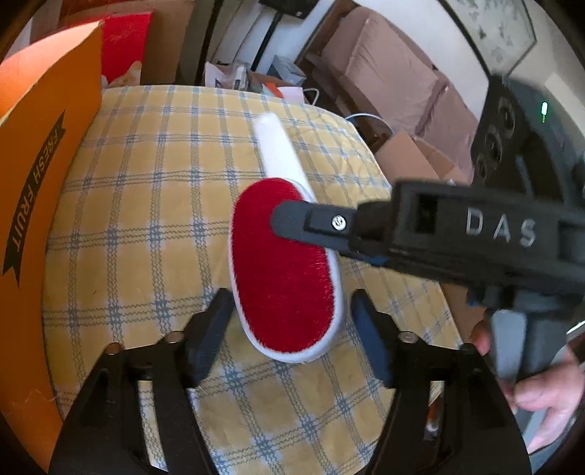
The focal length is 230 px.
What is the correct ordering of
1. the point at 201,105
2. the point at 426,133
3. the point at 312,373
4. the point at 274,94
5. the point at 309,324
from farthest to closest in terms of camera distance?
the point at 426,133 → the point at 274,94 → the point at 201,105 → the point at 312,373 → the point at 309,324

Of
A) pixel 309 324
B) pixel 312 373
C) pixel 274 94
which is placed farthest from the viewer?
pixel 274 94

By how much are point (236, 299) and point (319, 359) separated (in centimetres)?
6.5

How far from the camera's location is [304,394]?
0.111 m

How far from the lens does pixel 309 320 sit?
0.096m

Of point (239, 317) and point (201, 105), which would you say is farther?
point (201, 105)

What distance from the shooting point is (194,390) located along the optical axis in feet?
0.292

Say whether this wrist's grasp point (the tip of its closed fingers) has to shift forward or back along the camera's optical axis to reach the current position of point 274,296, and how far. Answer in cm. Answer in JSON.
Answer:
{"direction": "back", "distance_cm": 2.3}

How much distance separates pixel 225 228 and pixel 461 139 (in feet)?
5.641

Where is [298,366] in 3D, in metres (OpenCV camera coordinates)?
(0.005, 0.079, 0.120)

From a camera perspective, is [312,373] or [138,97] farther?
[138,97]

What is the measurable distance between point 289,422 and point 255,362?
4.4 centimetres

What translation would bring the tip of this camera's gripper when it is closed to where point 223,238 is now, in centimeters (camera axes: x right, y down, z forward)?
(-4.3, -3.3, 1.1)

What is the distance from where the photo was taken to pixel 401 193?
2.47 inches

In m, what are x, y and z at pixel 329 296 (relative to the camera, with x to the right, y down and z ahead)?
(0.017, 0.027, 0.095)

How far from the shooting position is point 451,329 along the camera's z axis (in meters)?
0.197

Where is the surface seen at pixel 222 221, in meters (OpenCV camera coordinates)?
(-0.046, -0.010, 0.147)

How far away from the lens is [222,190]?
0.159 metres

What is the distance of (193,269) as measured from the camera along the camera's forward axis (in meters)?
0.123

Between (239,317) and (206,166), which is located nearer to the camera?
(239,317)

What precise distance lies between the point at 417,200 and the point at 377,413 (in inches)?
6.11

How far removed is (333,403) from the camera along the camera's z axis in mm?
113

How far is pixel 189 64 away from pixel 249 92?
63.6 cm

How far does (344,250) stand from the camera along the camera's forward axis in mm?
88

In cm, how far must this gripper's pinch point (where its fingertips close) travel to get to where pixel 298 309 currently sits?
3.1

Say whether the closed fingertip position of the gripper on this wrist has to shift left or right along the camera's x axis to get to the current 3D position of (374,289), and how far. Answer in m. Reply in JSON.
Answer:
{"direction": "right", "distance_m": 0.070}

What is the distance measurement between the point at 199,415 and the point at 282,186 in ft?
0.452
